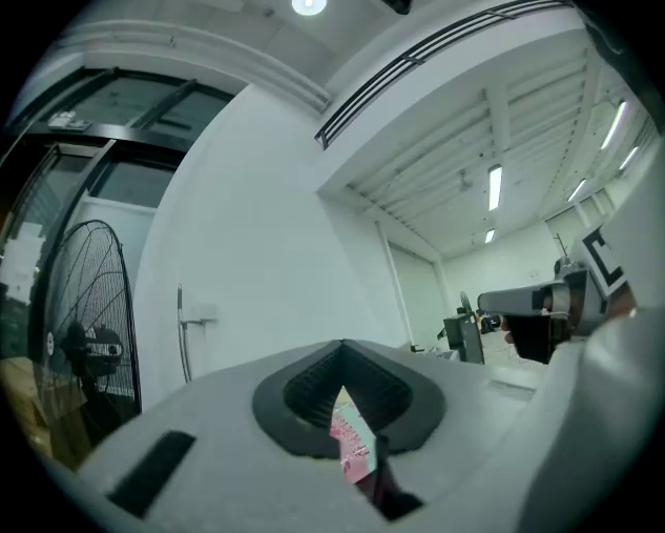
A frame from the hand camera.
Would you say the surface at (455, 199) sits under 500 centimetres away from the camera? yes
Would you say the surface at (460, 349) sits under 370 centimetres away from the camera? yes
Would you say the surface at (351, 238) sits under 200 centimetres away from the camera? yes
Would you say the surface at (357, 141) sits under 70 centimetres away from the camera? no
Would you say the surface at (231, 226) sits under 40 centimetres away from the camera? no
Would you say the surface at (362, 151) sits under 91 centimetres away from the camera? no
